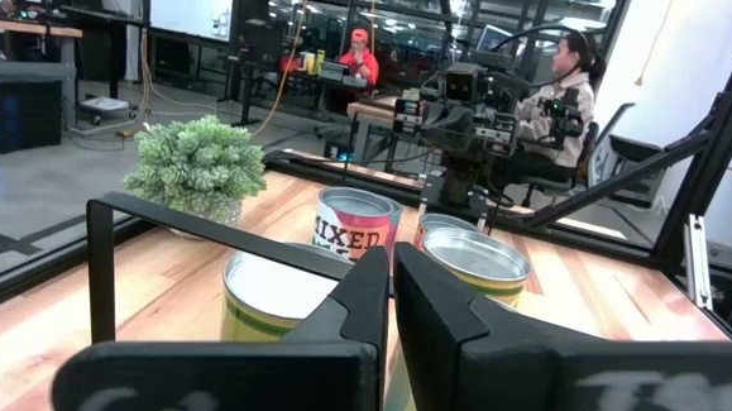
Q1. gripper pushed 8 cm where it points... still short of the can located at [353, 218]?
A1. yes

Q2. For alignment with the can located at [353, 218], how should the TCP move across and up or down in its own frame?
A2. left by 0.9 cm, down by 5.0 cm

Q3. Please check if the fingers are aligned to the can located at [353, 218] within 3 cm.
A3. no

